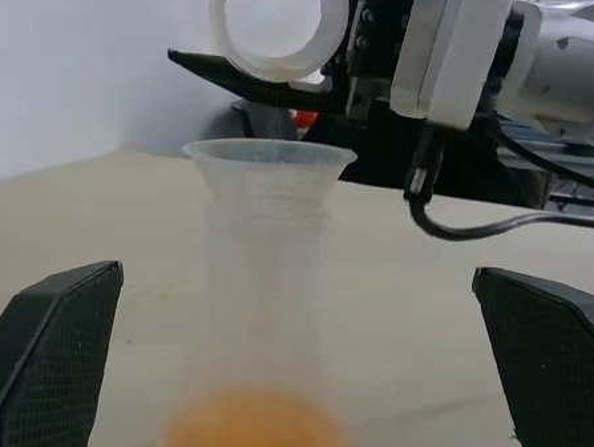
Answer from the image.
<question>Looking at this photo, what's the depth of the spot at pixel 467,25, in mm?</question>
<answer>183 millimetres</answer>
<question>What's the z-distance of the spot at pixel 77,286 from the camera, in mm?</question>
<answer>79 millimetres</answer>
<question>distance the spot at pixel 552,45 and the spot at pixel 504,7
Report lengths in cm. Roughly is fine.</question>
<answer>5 centimetres</answer>
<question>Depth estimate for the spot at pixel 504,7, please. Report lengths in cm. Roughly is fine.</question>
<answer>18 centimetres</answer>
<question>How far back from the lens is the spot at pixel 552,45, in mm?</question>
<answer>220 millimetres</answer>
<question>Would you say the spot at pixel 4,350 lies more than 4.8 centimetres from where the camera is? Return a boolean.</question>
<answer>True</answer>
